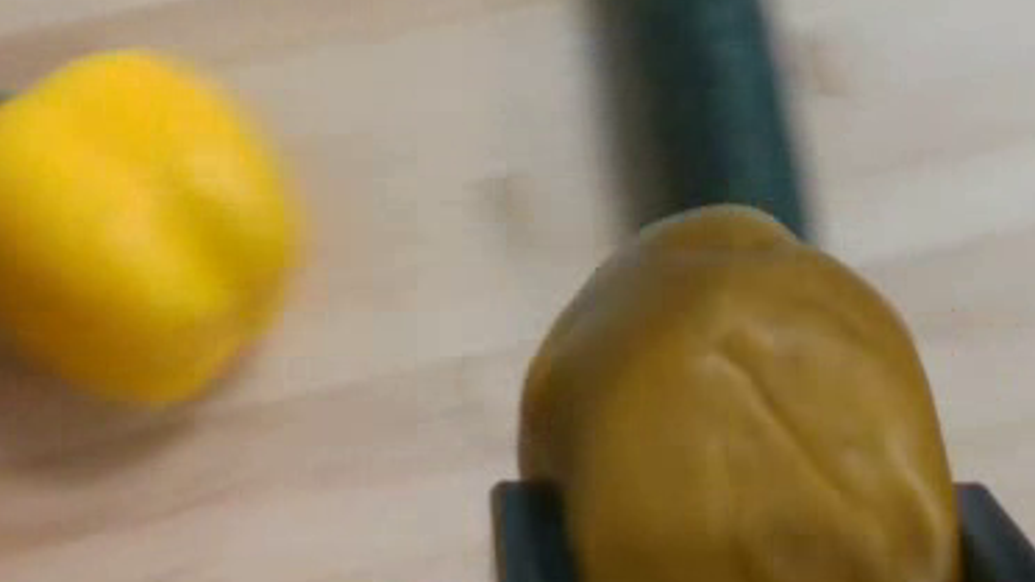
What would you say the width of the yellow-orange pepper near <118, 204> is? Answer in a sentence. The real width of the yellow-orange pepper near <118, 204> is roughly 79 millimetres.
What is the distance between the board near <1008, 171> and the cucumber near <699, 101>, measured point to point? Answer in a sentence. As the crow flies, the board near <1008, 171> to the cucumber near <699, 101> is 96 millimetres.
